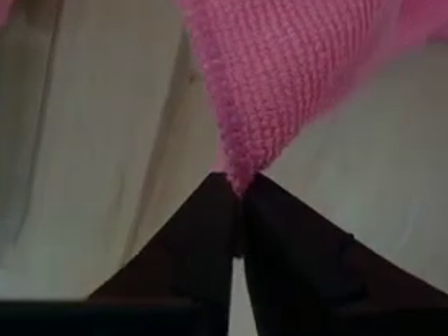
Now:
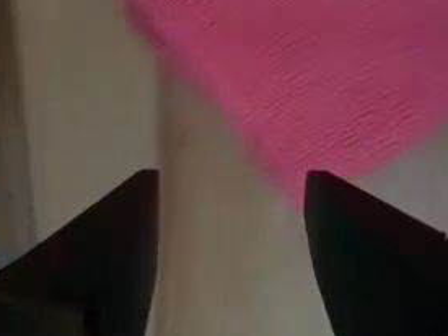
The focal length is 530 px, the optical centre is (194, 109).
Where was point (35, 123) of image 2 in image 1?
[64, 40]
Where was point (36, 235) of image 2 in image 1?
[37, 143]
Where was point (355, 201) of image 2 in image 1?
on the gripper
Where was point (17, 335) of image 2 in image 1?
on the gripper
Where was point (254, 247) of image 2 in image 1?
hidden
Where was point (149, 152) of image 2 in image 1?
[159, 82]
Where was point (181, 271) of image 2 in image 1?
[162, 195]
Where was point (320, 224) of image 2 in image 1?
on the gripper
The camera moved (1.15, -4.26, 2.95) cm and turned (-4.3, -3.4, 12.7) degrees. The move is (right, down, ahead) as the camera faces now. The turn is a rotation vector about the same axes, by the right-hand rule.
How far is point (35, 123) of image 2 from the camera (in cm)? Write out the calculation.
Same point in image 1: (64, 40)
Lens distortion: small
Corrected for the turn = (64, 40) rotated by (4.3, 3.4, -12.7) degrees = (79, 28)
Disparity in y = 28 - 123 = -95 px
Pixels from centre = 28 - 109 = -81 px
Depth = (focal length * move down - pixels from centre * move ahead) / disparity = (530 * (-4.26) - (-81) * 2.95) / (-95) = (-2257.8 - (-238.95)) / (-95) = -2018.85 / (-95) = 21.3 cm
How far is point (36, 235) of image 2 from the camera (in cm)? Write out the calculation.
Same point in image 1: (37, 143)
Lens distortion: small
Corrected for the turn = (37, 143) rotated by (4.3, 3.4, -12.7) degrees = (78, 133)
Disparity in y = 133 - 235 = -102 px
Pixels from centre = 133 - 109 = 24 px
Depth = (focal length * move down - pixels from centre * move ahead) / disparity = (530 * (-4.26) - 24 * 2.95) / (-102) = (-2257.8 - 70.8) / (-102) = -2328.6 / (-102) = 22.8 cm
